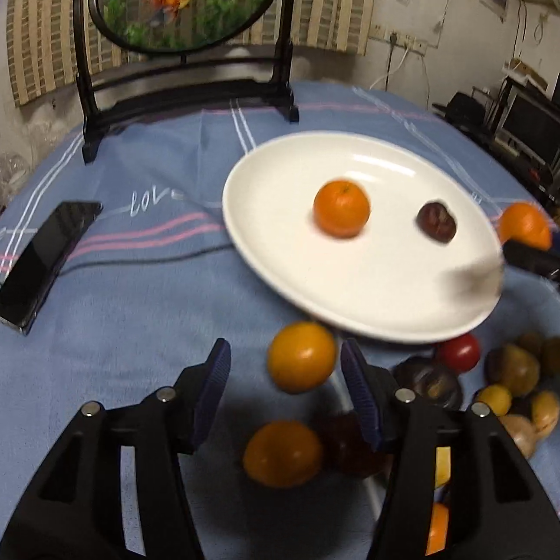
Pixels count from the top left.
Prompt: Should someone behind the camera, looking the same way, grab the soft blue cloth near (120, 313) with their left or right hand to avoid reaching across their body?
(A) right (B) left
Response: (B) left

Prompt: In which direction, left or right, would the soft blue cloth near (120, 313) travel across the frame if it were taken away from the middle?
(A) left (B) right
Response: (A) left

